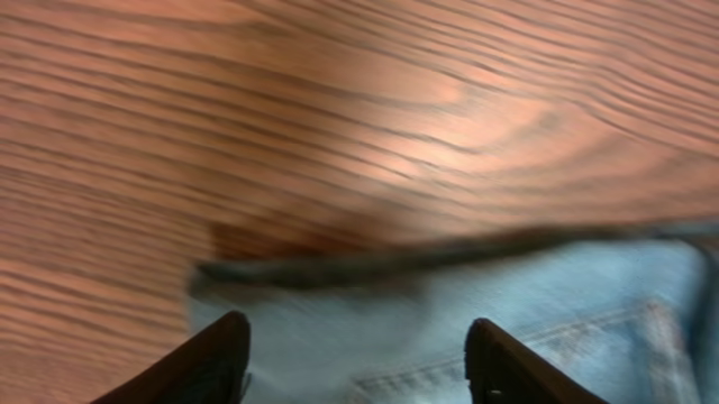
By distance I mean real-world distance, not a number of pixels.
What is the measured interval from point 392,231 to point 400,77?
0.206 ft

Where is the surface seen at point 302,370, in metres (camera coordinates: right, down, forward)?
(-0.026, 0.076, 0.163)

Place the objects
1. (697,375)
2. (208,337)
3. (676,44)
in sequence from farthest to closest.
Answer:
(697,375), (676,44), (208,337)

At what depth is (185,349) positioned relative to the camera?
0.232ft

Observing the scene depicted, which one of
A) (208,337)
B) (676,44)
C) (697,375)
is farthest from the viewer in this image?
(697,375)

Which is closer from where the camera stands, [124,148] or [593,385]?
[124,148]

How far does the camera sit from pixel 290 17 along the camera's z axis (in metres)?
0.14

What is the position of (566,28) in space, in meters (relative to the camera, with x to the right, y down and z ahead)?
(0.081, -0.069, 0.142)

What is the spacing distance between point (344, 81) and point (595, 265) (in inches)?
5.31

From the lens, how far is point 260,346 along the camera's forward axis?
0.16 metres

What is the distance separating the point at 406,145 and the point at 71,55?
0.447ft

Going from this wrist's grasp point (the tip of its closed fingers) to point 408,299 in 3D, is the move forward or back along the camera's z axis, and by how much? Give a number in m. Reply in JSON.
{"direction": "forward", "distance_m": 0.065}

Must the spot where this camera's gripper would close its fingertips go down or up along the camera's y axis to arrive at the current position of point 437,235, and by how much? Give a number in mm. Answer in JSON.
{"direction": "up", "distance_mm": 20}

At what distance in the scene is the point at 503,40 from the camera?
0.468ft

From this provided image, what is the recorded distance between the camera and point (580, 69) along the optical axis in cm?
14.5

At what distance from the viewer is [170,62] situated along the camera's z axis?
142 mm

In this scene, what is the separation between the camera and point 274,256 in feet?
0.51

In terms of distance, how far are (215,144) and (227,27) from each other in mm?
45

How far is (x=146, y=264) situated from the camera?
15.7 centimetres

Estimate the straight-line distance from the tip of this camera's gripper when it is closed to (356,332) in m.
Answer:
0.07

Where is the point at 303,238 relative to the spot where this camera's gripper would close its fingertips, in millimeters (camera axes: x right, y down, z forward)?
(-23, -19, 60)

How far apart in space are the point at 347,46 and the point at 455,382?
6.03 inches

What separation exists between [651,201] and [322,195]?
141 mm

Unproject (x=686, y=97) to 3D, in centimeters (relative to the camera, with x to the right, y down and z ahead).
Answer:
(13.4, -4.3, 14.8)

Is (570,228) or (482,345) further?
(570,228)

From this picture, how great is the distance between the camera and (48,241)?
0.15m

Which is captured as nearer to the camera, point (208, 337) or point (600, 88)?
point (208, 337)
